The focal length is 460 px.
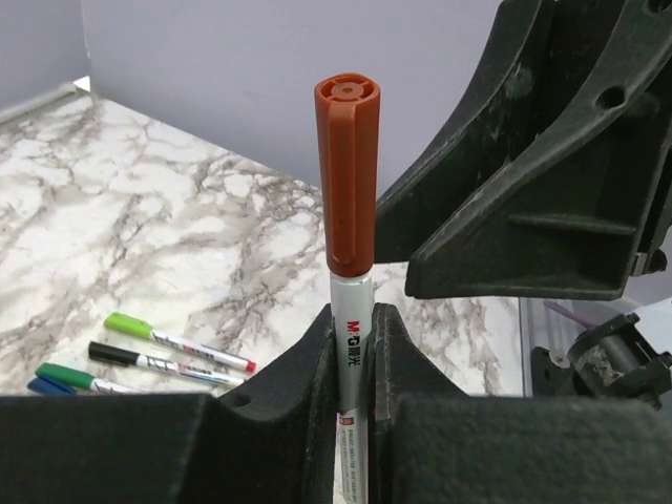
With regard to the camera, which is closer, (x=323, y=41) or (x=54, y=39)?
(x=323, y=41)

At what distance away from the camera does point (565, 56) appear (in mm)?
156

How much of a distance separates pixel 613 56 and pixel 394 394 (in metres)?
0.122

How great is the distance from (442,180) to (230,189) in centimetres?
52.2

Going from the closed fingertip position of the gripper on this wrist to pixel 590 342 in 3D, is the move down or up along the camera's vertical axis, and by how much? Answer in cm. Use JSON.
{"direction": "down", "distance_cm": 6.8}

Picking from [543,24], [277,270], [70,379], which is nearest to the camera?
[543,24]

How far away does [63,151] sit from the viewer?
606 mm

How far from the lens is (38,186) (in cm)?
54.8

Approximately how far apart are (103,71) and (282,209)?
39.1cm

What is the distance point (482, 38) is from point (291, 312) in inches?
16.42

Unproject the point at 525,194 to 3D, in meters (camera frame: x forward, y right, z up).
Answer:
(0.128, 0.055, 0.017)

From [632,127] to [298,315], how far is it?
41.2 centimetres

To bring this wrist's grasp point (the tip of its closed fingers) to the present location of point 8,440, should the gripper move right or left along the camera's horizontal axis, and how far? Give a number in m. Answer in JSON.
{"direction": "left", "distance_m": 0.031}

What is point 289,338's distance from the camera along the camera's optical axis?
48.2 cm

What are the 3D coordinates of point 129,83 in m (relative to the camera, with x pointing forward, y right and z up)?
(0.756, -0.325, 0.267)

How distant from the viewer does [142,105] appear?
0.766 meters

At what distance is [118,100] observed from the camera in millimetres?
781

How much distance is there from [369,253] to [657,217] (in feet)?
0.358

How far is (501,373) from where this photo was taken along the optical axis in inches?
20.62

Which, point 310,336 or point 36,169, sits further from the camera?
point 36,169

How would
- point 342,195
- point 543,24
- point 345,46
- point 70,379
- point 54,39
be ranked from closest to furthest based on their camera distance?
1. point 342,195
2. point 543,24
3. point 70,379
4. point 345,46
5. point 54,39

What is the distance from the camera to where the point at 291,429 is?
62 mm

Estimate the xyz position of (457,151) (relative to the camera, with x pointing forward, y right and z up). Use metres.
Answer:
(0.156, 0.043, 0.035)

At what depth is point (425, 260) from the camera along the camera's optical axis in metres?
0.119

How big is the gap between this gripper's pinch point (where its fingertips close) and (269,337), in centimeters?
34.2

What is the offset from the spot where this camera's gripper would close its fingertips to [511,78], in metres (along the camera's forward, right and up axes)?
(0.010, 0.056, 0.083)

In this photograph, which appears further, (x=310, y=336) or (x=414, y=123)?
(x=414, y=123)
